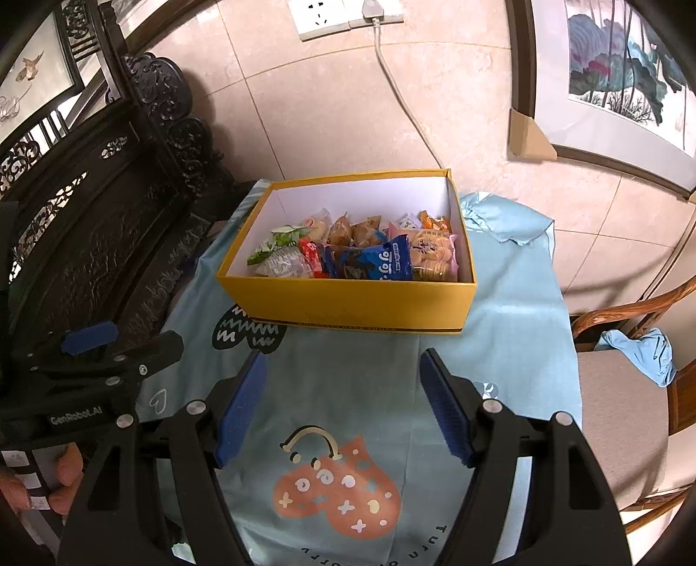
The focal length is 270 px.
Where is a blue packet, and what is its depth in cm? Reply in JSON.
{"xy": [387, 260], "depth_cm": 31.6}
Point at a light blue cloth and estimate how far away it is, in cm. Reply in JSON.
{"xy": [349, 384], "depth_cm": 34.0}
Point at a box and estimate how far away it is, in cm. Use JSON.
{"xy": [332, 303], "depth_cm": 32.9}
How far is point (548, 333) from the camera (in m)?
0.303
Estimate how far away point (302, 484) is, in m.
0.265
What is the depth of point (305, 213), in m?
0.517
